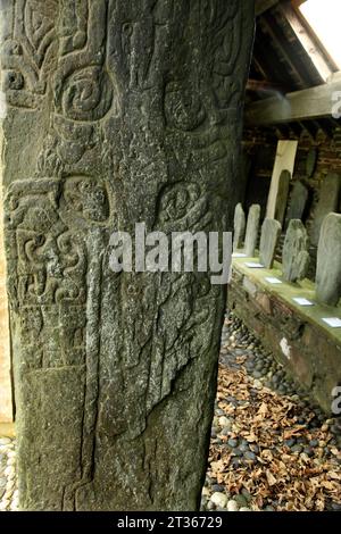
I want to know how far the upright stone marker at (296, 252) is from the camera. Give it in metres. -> 4.87
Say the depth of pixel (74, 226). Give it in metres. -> 2.36
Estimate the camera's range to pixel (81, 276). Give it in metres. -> 2.40
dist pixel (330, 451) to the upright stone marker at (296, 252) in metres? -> 1.82
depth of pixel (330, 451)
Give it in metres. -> 3.56
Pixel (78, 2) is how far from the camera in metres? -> 2.18
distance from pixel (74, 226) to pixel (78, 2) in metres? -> 0.85
